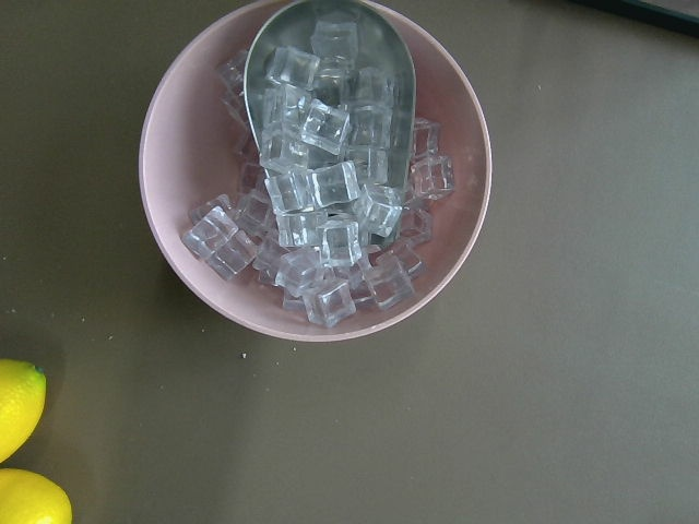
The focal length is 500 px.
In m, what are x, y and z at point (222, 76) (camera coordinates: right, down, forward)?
(-0.081, -0.116, 0.319)

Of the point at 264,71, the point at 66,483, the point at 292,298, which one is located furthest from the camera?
the point at 66,483

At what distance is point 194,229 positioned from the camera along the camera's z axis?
308mm

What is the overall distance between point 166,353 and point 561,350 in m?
0.296

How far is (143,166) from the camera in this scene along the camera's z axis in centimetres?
27.9

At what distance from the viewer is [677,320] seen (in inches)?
15.27

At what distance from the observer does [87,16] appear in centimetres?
38.0

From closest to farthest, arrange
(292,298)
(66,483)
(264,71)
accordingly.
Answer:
(264,71) < (292,298) < (66,483)

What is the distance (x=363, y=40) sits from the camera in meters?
0.291

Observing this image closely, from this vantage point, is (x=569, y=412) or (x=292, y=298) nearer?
(x=292, y=298)

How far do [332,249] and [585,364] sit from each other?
225 mm

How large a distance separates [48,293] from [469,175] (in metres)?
0.310

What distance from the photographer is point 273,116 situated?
295 mm

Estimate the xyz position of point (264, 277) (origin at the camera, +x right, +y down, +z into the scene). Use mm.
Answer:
(-57, 12, 337)

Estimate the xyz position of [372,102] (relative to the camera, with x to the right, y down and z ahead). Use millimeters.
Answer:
(13, -92, 295)

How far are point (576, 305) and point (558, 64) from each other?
0.187 m

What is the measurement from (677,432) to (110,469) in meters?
0.425

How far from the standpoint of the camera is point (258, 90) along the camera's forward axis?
0.960 ft

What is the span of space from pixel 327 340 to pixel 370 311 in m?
0.038

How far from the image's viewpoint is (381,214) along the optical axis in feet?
0.957

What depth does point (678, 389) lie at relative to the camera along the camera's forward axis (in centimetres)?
38.6

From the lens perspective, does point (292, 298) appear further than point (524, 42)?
No

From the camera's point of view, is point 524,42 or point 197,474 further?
point 524,42
